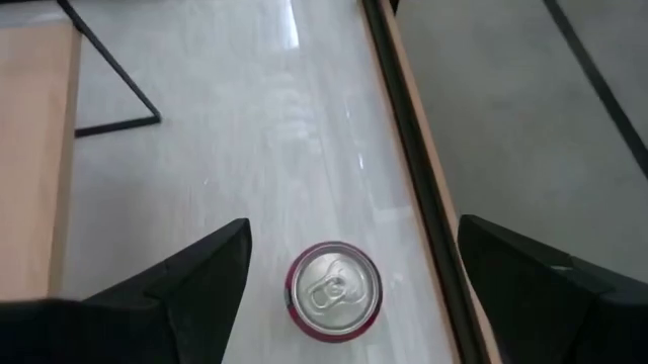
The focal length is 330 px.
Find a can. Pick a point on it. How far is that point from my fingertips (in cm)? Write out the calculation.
Where the fingertips would meet: at (354, 237), depth ≈ 10.9 cm
Can: at (334, 286), depth ≈ 20.7 cm
Forward = object depth − fingertip depth = 20.7 − 10.9 = 9.8 cm
Right of the fingertips ≈ -0.3 cm
Down from the fingertips ≈ 4.8 cm
Straight-line distance = √(forward² + right² + down²) = √(9.8² + (-0.3)² + 4.8²) = 10.9 cm
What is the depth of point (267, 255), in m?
0.333
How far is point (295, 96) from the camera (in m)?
0.406
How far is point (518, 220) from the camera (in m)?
1.182
